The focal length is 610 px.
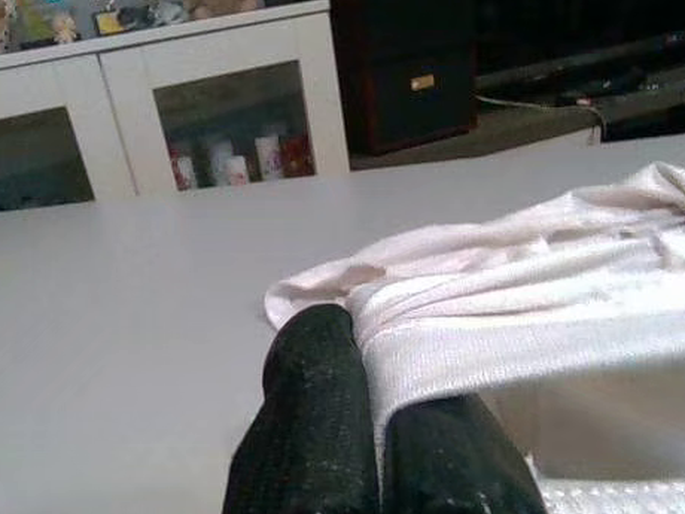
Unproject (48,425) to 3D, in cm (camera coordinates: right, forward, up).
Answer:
(-15.3, 30.1, -8.8)

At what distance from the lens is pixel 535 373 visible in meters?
0.073

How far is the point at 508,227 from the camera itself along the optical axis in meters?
0.407

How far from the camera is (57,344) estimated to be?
386 millimetres

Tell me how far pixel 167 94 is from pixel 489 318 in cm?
92.3

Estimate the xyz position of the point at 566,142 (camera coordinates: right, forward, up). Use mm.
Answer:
(432, 1210, 219)

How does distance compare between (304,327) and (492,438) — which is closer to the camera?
(492,438)

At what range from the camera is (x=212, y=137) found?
1.033m

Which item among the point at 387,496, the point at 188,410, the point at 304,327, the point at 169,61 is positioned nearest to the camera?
the point at 387,496

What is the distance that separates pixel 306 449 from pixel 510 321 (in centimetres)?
3.6

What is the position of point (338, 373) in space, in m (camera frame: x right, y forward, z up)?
(0.000, 0.071, -0.014)

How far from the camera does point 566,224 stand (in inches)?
16.01

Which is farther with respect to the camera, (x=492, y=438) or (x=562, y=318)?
(x=562, y=318)

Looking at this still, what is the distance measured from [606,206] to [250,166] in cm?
75.7

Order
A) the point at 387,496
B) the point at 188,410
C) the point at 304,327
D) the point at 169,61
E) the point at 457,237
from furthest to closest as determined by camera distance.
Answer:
the point at 169,61 → the point at 457,237 → the point at 188,410 → the point at 304,327 → the point at 387,496

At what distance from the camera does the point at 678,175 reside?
1.348ft

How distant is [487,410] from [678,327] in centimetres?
3.6

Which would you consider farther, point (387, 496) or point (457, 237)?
point (457, 237)

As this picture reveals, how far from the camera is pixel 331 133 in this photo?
102.2cm

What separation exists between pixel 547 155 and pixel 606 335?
0.622 m

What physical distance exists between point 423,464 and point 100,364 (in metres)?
0.335

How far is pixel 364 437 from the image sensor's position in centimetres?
6.4

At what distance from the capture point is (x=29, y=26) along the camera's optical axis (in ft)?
3.390
